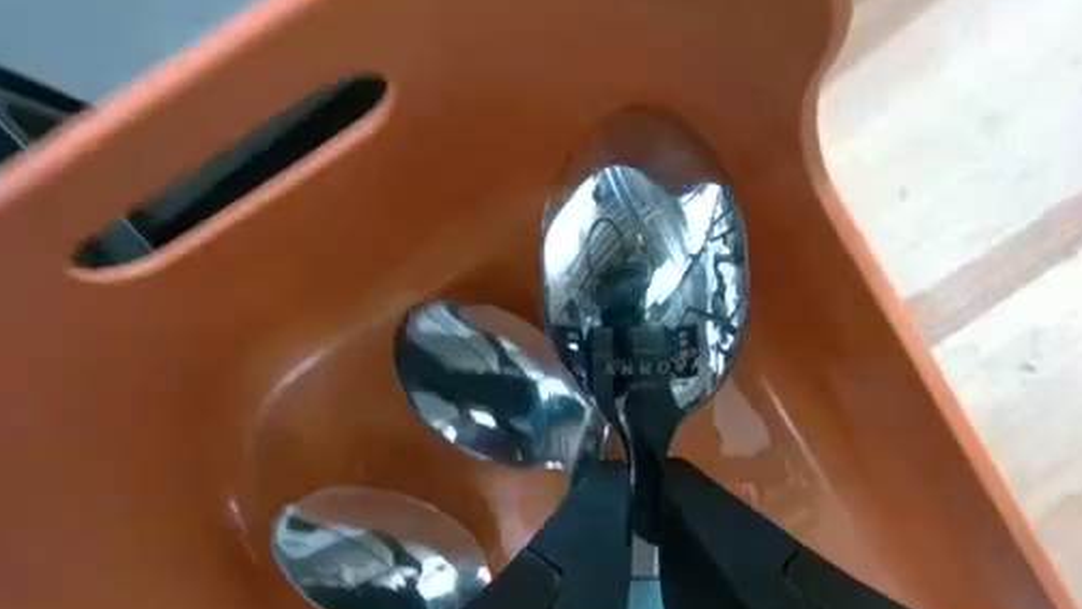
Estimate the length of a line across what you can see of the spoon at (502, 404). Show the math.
True size ≈ 3.8 cm
Opposite edges: (430, 304), (548, 469)
Apparent size = √((548 - 430)² + (469 - 304)²) = 203 px
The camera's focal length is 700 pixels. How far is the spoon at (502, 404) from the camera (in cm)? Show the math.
Depth = focal length × true size / apparent size = 700 × 3.8 / 203 = 13.1 cm
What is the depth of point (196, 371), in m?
0.121
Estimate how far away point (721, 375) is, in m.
0.096
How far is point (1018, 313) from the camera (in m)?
0.144
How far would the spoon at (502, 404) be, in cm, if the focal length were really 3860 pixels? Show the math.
Depth = focal length × true size / apparent size = 3860 × 3.8 / 203 = 72.3 cm
